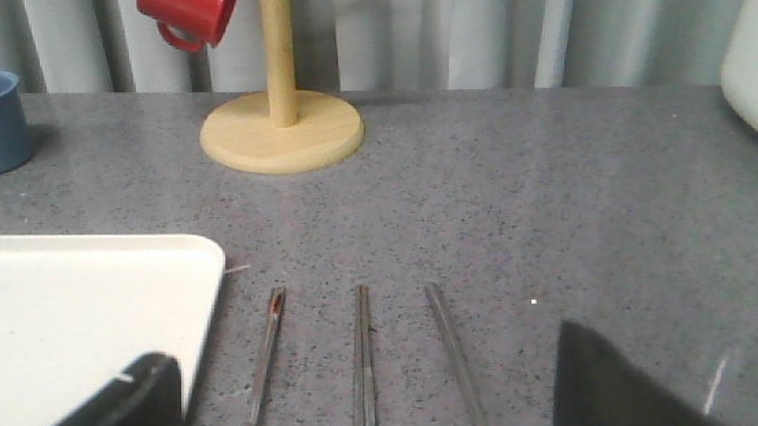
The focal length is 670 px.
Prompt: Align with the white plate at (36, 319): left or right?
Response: left

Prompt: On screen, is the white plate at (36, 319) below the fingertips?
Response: no

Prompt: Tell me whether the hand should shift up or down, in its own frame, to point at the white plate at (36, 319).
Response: down

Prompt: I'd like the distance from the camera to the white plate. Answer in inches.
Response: 16.4

